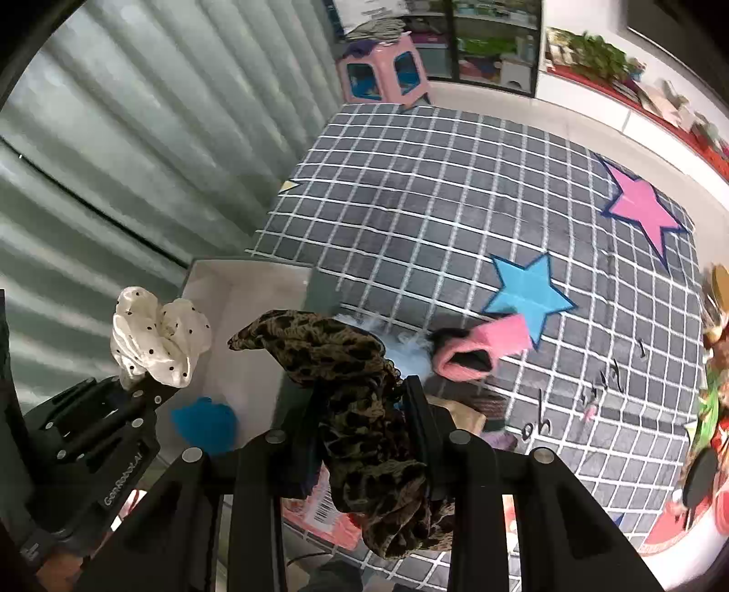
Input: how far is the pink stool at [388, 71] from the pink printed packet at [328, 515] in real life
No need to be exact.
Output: 142 cm or so.
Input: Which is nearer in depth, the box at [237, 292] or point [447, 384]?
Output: Point [447, 384] is the nearer one.
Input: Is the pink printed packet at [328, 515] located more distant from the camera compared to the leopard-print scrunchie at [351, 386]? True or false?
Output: True.
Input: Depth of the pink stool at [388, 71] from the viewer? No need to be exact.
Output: The camera is 90 cm from the pink stool at [388, 71].
